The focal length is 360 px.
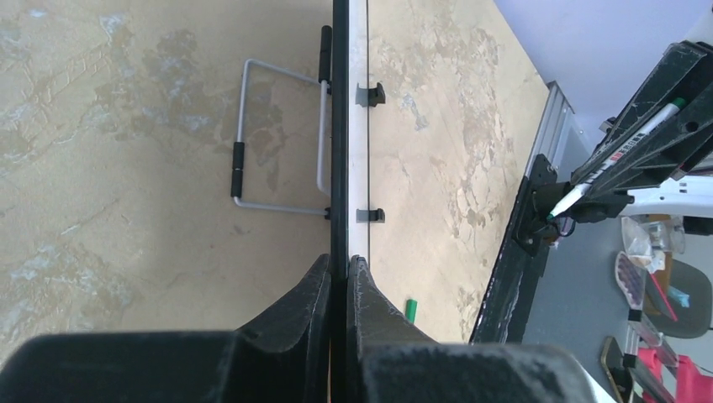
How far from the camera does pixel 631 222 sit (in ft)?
2.939

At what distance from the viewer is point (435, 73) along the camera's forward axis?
0.551 meters

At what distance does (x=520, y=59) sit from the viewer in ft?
2.345

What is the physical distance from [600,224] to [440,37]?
595 mm

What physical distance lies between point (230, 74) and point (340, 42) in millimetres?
273

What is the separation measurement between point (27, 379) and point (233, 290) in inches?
12.82

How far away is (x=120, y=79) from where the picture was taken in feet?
0.992

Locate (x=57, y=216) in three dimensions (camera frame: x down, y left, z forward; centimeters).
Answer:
(0.9, 22.9, 26.8)

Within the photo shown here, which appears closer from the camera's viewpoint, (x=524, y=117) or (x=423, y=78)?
(x=423, y=78)

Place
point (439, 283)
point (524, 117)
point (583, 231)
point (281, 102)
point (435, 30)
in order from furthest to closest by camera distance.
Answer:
1. point (583, 231)
2. point (524, 117)
3. point (435, 30)
4. point (439, 283)
5. point (281, 102)

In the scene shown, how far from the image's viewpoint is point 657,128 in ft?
0.904

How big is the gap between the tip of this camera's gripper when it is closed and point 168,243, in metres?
0.227

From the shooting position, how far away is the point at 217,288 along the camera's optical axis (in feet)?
1.081

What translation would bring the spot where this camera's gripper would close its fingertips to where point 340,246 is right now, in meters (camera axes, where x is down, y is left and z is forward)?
(-0.010, -0.001, -0.028)

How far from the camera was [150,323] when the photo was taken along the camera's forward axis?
295 mm

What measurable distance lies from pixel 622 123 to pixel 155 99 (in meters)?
0.391

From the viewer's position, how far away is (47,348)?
3.4cm

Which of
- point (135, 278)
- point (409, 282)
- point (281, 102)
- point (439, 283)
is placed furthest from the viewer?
point (439, 283)

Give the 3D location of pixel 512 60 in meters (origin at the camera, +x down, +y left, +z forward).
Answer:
(-0.280, -0.290, 0.693)

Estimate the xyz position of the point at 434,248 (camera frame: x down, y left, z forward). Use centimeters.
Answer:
(6.1, -10.1, 50.6)

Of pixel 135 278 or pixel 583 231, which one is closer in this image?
pixel 135 278

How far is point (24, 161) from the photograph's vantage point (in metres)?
0.261

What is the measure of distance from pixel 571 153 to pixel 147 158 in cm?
80.1

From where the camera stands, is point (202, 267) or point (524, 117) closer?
point (202, 267)

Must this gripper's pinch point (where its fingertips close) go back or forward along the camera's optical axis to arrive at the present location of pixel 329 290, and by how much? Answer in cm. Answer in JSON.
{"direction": "back", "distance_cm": 3.8}

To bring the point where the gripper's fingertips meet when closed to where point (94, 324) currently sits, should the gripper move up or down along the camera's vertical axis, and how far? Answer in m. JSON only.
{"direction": "down", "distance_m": 0.068}

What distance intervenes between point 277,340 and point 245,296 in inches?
11.69
